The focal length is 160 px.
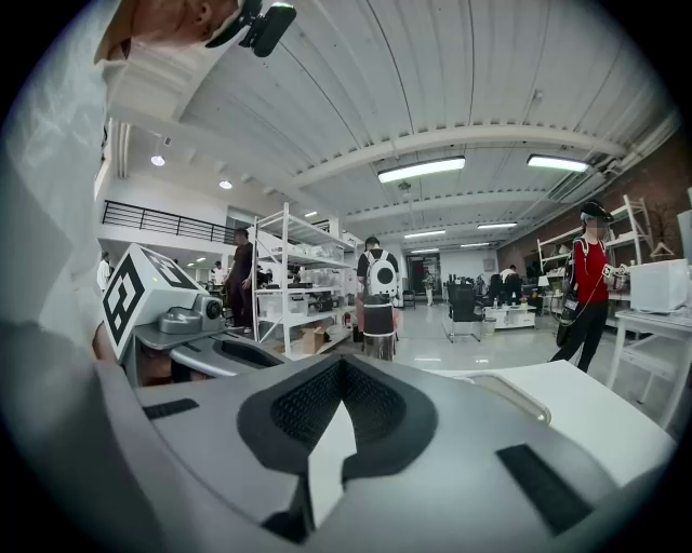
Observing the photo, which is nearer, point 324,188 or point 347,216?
point 324,188

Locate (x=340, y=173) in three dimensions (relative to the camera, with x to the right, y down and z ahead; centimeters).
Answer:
(-8.3, -176.9, 260.1)

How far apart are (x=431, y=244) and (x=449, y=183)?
279.2cm

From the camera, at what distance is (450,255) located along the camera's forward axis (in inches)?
207.90

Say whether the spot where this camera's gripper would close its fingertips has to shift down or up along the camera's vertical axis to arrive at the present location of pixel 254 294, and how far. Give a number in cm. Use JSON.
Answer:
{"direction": "down", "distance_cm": 20.4}

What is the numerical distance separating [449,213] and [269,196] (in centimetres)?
921.7

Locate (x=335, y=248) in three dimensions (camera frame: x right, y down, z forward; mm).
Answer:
(-160, -448, 2847)

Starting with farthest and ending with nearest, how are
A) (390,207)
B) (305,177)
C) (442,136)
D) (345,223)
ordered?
(345,223)
(390,207)
(305,177)
(442,136)

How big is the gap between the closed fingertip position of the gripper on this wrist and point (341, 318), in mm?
3715

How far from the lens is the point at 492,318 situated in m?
2.43

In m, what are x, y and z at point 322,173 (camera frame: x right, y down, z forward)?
(-0.339, -1.557, 2.279)

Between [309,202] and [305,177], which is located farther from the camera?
[309,202]

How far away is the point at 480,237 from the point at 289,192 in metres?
6.00

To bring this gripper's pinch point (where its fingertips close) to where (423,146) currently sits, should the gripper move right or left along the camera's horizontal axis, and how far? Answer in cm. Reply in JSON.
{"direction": "right", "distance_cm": 100.7}

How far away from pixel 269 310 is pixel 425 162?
2.82 m

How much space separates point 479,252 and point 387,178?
16.135 feet

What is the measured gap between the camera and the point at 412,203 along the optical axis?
3.56 m

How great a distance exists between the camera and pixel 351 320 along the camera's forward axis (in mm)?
3721

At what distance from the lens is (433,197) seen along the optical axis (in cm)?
329.3

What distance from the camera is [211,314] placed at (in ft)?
0.45

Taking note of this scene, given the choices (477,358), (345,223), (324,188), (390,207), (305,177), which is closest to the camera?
(477,358)

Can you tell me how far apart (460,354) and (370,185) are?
332.3 centimetres

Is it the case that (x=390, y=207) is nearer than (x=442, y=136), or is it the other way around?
(x=442, y=136)

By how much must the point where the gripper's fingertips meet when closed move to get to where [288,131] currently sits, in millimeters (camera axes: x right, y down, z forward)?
(-713, -1877, 1524)

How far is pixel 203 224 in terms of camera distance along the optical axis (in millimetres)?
5895

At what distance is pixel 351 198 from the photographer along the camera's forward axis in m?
3.48

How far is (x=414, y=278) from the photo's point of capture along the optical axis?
551.8cm
